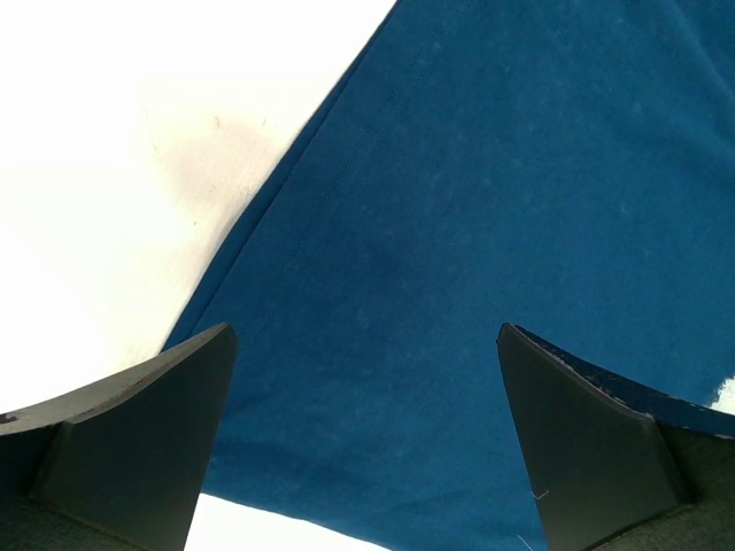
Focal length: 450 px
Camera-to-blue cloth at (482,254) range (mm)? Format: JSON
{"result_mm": 217}
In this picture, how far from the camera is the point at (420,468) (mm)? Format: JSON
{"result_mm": 220}
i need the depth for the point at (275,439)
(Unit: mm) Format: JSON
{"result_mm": 205}
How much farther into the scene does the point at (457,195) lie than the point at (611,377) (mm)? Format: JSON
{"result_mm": 115}
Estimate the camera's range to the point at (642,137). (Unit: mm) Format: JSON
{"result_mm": 227}
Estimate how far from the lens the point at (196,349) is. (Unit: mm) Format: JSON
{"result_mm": 118}
